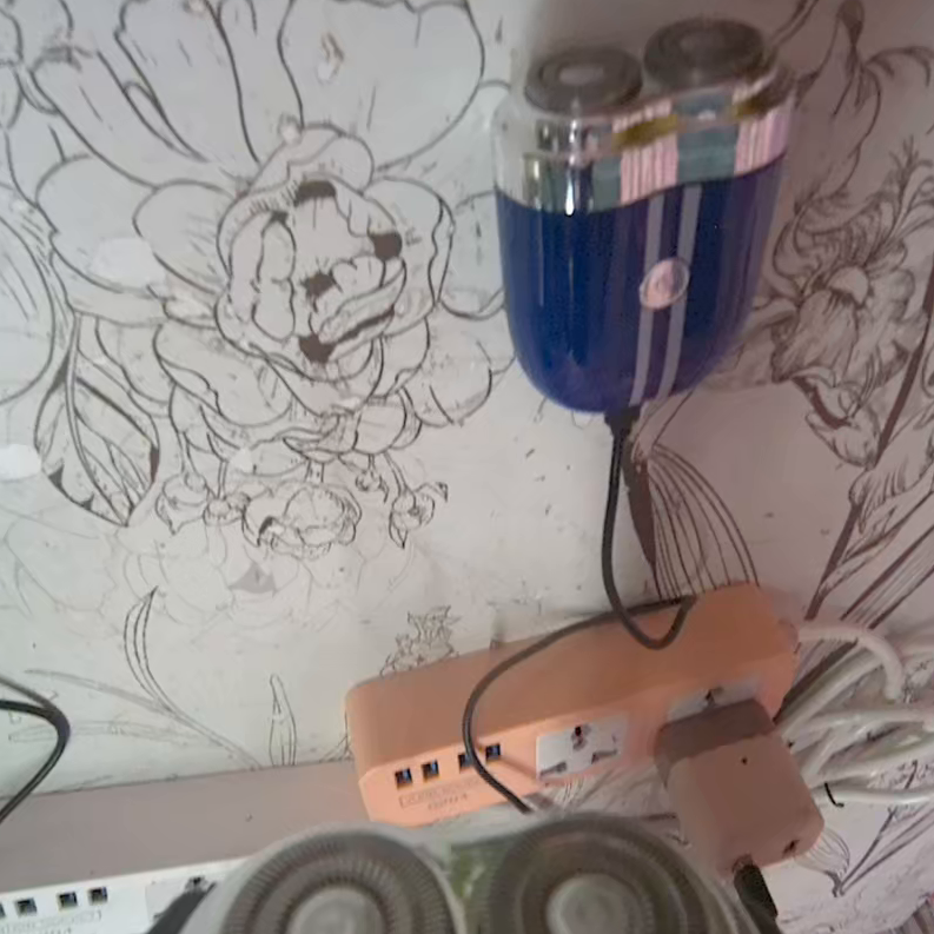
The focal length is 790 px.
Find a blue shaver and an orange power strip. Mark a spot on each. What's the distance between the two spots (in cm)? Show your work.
Blue shaver: pixel (637, 148), depth ≈ 13.7 cm
Orange power strip: pixel (574, 713), depth ≈ 26.8 cm
Offset across the image ≈ 12.5 cm
Depth offset = 26.8 - 13.7 = 13.1 cm
Straight-line distance = √(offset across the image² + depth offset²) = √(12.5² + 13.1²) = 18.1 cm
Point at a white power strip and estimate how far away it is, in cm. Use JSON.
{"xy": [87, 860], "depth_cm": 26.4}
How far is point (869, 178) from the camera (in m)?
0.19
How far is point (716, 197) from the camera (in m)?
0.15
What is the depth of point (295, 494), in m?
0.21
